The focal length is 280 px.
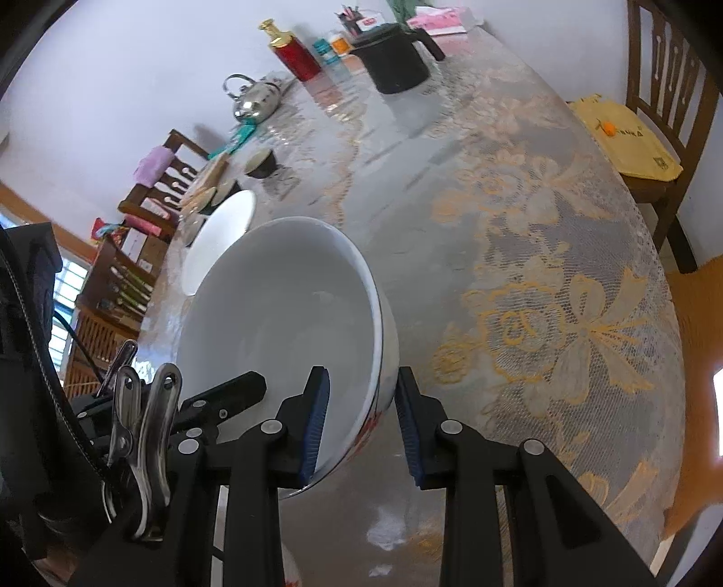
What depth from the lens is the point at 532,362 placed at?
5.40 inches

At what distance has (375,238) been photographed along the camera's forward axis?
23.1cm

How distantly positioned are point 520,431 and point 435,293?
106 millimetres

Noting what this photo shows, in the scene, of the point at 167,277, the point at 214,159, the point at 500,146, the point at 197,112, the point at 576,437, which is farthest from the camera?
the point at 197,112

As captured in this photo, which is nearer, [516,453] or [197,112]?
[516,453]

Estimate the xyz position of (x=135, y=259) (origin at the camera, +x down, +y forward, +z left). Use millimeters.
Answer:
(-281, 1340, 1469)

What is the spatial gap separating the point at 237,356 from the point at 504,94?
38.3 centimetres

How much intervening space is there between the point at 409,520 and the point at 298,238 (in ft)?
0.581

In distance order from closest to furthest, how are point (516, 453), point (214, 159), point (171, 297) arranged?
point (516, 453) → point (171, 297) → point (214, 159)

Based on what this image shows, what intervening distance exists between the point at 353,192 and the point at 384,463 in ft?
0.813

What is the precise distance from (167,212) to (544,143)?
1.169 metres

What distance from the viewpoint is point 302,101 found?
52.7 cm

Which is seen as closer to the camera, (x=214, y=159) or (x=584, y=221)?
(x=584, y=221)

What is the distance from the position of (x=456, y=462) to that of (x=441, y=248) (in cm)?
16.1

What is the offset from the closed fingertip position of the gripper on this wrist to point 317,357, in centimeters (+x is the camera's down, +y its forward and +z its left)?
(-0.6, 2.5, 2.7)

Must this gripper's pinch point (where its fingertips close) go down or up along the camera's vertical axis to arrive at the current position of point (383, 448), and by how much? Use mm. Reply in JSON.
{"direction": "down", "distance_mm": 56}

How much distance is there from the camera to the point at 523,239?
6.53 inches

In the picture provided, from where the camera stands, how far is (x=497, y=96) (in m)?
0.233

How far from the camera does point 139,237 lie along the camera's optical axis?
1.393 metres

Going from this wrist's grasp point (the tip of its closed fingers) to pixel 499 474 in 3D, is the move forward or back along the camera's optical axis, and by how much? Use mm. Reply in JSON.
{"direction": "back", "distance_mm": 70}

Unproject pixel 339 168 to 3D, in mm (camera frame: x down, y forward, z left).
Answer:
(-162, 306, 28)

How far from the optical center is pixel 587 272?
0.442 ft

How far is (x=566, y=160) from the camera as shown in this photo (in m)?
0.165

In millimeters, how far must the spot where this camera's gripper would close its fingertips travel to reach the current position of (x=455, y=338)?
70

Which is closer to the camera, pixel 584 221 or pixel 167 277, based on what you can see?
pixel 584 221

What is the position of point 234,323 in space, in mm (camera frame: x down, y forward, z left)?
(12, 158, 79)

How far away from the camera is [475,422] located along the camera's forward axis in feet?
0.460
